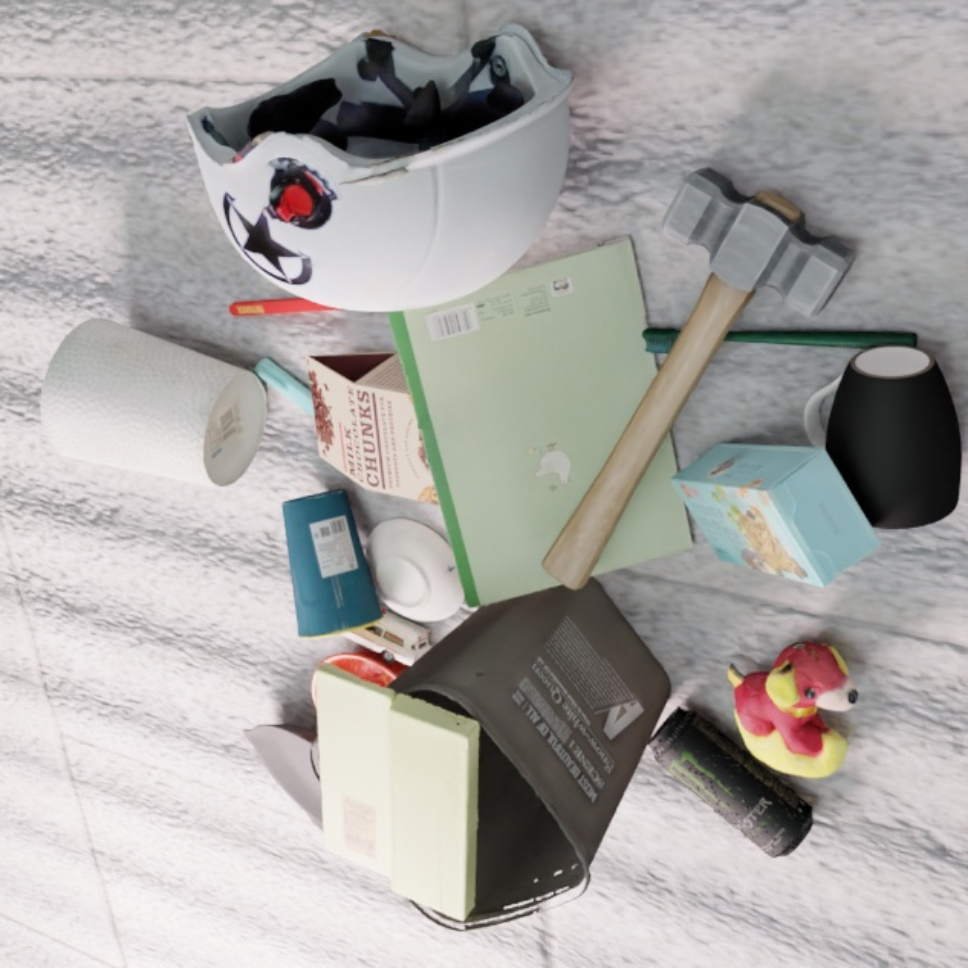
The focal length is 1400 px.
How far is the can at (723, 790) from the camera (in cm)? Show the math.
Opposite edges: (662, 725), (803, 839)
Actual size parallel to the image plane ≈ 14.7 cm
Apparent size = √((803 - 662)² + (839 - 725)²) = 181 px
Distance from the camera = focal length × actual size / apparent size = 1400 × 14.7 / 181 = 113.7 cm
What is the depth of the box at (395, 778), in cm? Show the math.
Opposite edges: (322, 665), (468, 917)
Actual size parallel to the image plane ≈ 21.5 cm
Apparent size = √((468 - 322)² + (917 - 665)²) = 291 px
Distance from the camera = focal length × actual size / apparent size = 1400 × 21.5 / 291 = 103.4 cm
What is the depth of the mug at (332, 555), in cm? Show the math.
Opposite edges: (315, 494), (344, 632)
Actual size parallel to the image plane ≈ 12.6 cm
Apparent size = √((344 - 315)² + (632 - 494)²) = 141 px
Distance from the camera = focal length × actual size / apparent size = 1400 × 12.6 / 141 = 125.1 cm
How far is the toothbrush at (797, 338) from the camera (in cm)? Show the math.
Opposite edges: (643, 339), (918, 339)
Actual size parallel to the image plane ≈ 18.8 cm
Apparent size = 918 - 643 = 275 px
Distance from the camera = focal length × actual size / apparent size = 1400 × 18.8 / 275 = 95.7 cm
